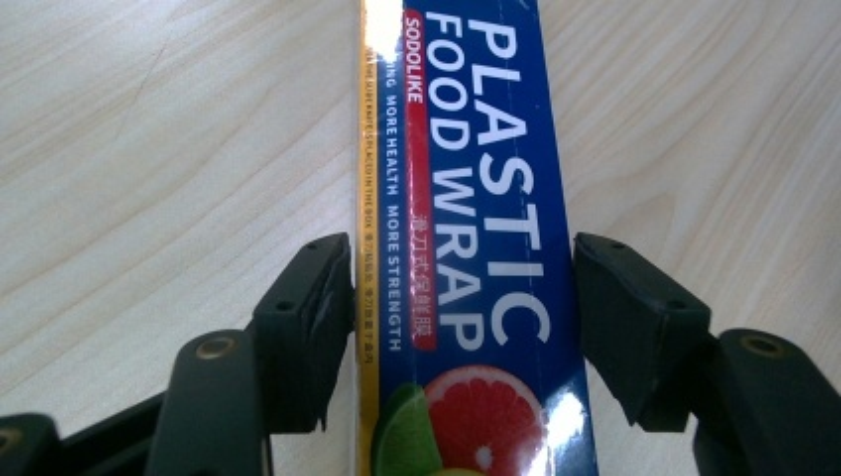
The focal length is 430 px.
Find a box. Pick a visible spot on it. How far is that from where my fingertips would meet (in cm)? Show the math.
Where the fingertips would meet: pixel (457, 266), depth ~ 11.4 cm
Box: pixel (475, 407), depth ~ 7.5 cm
Forward = object depth - fingertip depth = 7.5 - 11.4 = -3.9 cm
Right of the fingertips ~ 0.0 cm
Down from the fingertips ~ 2.2 cm
Straight-line distance = sqrt(forward**2 + right**2 + down**2) = sqrt((-3.9)**2 + 0.0**2 + 2.2**2) = 4.5 cm
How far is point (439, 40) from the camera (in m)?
0.099
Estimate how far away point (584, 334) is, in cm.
8.7
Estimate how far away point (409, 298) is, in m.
0.080
